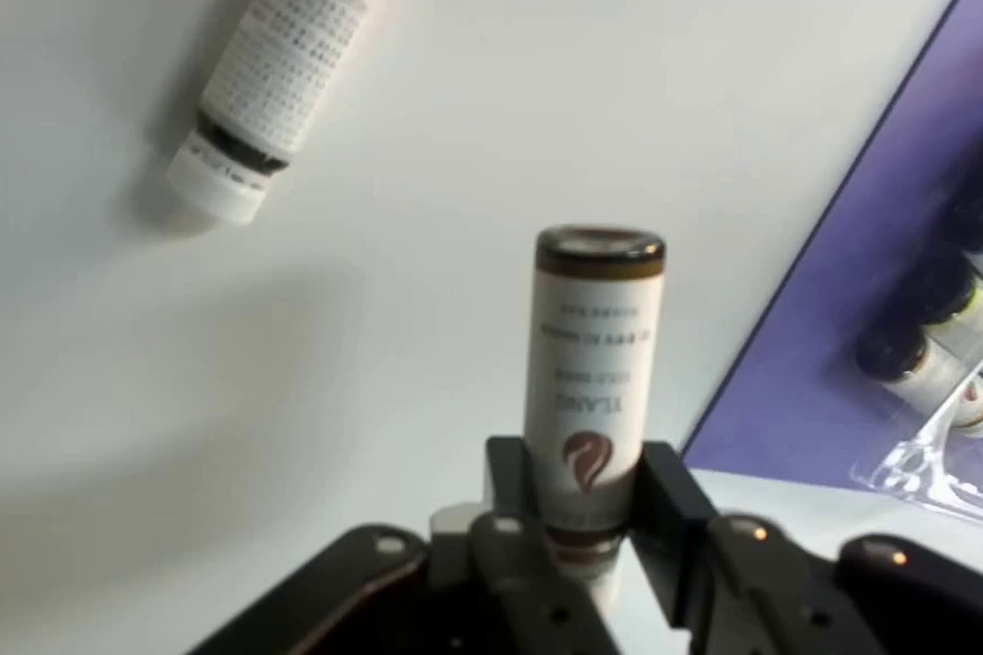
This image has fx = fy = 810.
The small white-labelled bottle — how wide is it in reality? -> 2.3 cm
How much does the small white-labelled bottle measure along its longest side? -> 6.5 cm
If I'm looking through this camera, how far away is the small white-labelled bottle? -> 14.7 cm
